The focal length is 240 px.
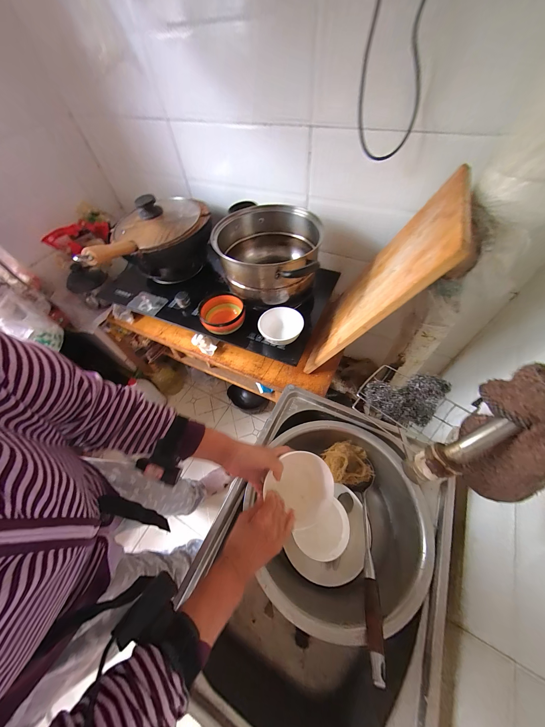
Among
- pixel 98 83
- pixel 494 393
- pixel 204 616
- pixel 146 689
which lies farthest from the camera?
pixel 98 83

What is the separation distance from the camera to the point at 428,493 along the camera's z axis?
0.482m

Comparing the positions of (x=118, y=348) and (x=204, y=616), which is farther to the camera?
(x=118, y=348)

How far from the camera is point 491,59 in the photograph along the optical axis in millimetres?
485

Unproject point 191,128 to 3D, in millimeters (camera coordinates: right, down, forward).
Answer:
(-225, -657, 669)

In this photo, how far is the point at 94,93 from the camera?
2.281 ft

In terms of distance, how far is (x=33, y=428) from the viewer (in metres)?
0.245

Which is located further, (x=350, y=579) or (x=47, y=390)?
(x=350, y=579)

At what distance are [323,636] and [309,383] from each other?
19.04 inches

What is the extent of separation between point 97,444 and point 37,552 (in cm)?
15.1

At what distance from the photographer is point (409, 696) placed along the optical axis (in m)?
0.350

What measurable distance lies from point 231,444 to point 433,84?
89.1 cm

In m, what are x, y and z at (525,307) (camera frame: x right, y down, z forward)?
(0.664, -0.148, 0.629)

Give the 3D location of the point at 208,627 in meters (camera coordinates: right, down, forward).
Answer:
(-0.077, 0.316, 0.287)

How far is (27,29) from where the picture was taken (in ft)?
1.887

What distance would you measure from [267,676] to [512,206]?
0.899 meters

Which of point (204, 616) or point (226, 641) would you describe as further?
point (226, 641)

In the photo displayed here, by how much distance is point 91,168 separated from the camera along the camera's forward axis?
3.004 ft

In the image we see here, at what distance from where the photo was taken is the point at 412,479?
0.474 metres

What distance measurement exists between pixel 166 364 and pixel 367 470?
3.913 ft

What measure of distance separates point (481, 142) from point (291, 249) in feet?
1.415

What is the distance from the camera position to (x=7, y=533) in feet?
0.620

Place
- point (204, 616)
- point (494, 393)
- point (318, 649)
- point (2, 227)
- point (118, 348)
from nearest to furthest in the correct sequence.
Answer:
point (494, 393), point (204, 616), point (318, 649), point (2, 227), point (118, 348)
